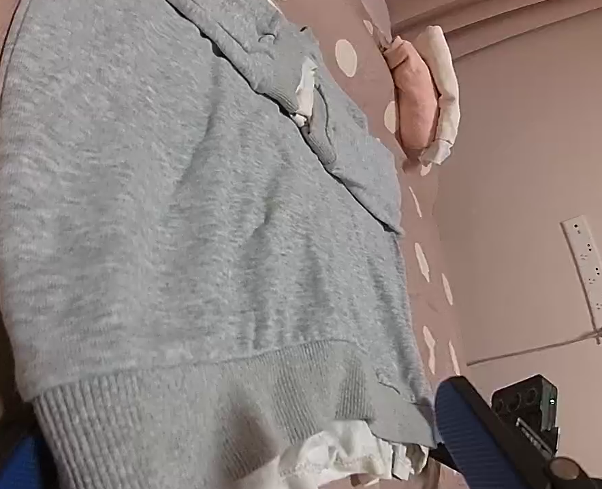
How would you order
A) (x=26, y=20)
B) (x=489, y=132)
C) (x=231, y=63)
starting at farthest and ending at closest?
1. (x=489, y=132)
2. (x=231, y=63)
3. (x=26, y=20)

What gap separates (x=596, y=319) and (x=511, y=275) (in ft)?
1.039

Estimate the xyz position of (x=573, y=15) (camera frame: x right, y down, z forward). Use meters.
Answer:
(1.230, -1.021, 1.355)

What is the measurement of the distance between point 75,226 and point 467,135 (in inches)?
62.97

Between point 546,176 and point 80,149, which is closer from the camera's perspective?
point 80,149

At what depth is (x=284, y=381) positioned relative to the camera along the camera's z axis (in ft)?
0.572

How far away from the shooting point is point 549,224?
119.9 cm

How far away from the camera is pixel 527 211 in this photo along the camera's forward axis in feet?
4.115

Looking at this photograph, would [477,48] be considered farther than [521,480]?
Yes

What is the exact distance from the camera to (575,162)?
121.7cm

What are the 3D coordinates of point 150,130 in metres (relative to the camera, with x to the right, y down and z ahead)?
(-0.066, -0.051, 0.172)

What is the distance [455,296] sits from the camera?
4.169 feet

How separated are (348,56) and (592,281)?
3.290ft

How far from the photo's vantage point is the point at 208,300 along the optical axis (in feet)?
0.517

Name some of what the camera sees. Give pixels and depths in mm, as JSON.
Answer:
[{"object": "grey sweatshirt", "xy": [182, 198], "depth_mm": 173}, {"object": "small pink folded garment", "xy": [414, 96], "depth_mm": 773}]

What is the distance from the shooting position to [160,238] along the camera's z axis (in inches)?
5.88

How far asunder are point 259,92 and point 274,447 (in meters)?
0.255

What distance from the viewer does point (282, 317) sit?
0.192 meters
